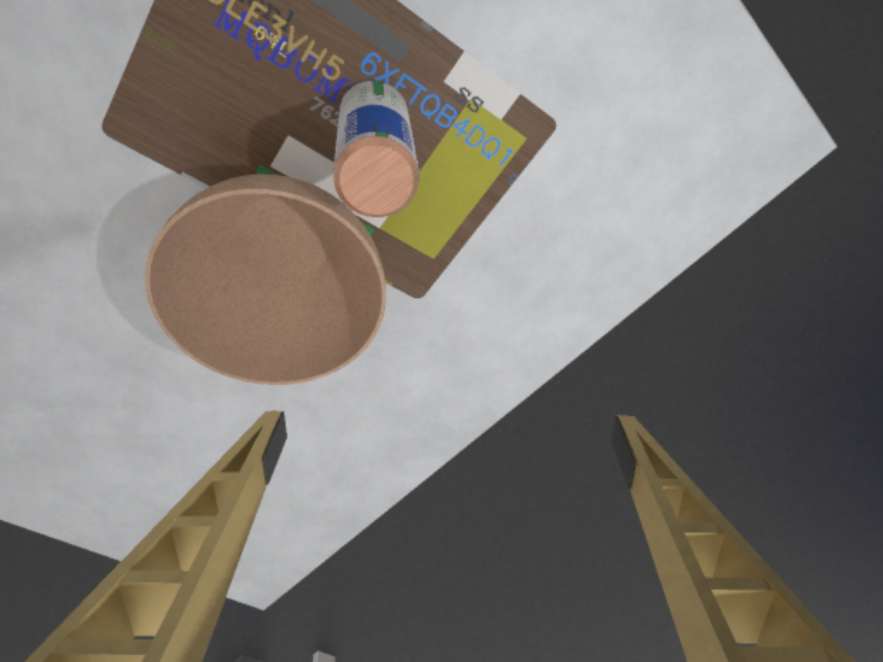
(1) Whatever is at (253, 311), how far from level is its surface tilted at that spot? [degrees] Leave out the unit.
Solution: 54
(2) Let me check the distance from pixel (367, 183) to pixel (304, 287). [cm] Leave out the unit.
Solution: 20.4
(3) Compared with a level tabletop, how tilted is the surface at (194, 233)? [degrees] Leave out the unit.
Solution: 57
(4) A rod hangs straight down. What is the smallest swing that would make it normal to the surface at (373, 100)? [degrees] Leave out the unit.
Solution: 90
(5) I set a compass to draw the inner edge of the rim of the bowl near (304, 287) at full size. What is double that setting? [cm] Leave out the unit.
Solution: 16.7
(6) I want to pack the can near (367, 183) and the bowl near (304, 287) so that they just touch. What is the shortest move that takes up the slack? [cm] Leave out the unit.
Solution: 2.3
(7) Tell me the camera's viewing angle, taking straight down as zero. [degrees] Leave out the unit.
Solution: 37
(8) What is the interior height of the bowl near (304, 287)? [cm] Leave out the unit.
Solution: 9.0
